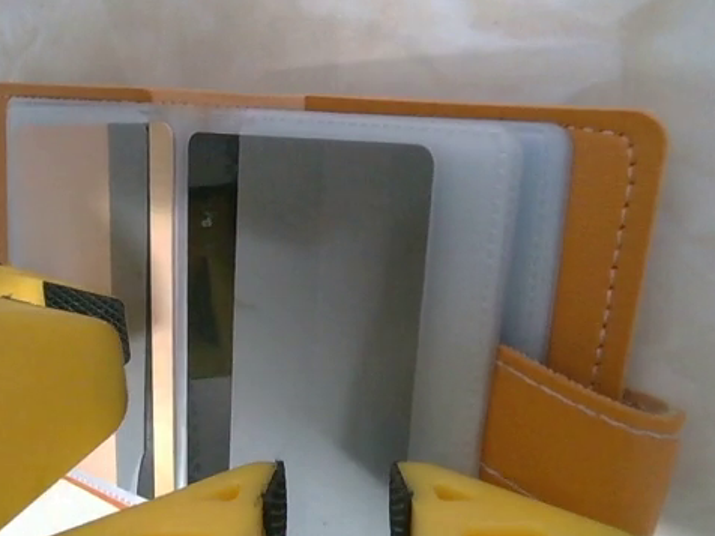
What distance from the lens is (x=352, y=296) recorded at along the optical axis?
0.326 feet

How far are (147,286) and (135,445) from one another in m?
0.04

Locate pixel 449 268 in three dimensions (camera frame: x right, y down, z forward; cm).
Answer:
(1.3, 0.0, 8.7)

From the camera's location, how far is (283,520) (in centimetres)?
9.2

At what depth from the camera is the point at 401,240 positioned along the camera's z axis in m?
0.09

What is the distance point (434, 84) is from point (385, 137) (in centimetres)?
1.9

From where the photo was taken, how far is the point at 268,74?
0.12 m

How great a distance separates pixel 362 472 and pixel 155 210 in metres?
0.07

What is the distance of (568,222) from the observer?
8.5cm

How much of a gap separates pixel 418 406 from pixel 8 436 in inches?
2.28

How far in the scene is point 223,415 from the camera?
4.67 inches

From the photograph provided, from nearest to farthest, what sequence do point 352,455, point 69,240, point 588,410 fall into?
point 588,410 → point 352,455 → point 69,240

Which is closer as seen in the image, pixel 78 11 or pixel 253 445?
pixel 253 445

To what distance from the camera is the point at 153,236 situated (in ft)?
0.40

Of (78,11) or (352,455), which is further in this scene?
(78,11)

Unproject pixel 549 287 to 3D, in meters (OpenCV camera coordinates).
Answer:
(0.027, 0.003, 0.086)

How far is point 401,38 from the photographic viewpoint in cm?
10.3

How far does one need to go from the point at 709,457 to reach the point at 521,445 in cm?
2.9

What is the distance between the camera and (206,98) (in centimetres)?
12.5

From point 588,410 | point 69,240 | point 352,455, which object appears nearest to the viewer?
point 588,410

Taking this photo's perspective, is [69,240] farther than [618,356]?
Yes

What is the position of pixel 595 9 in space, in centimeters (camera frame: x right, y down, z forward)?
(3.6, -3.9, 8.9)

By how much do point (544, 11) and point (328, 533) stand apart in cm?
9.8
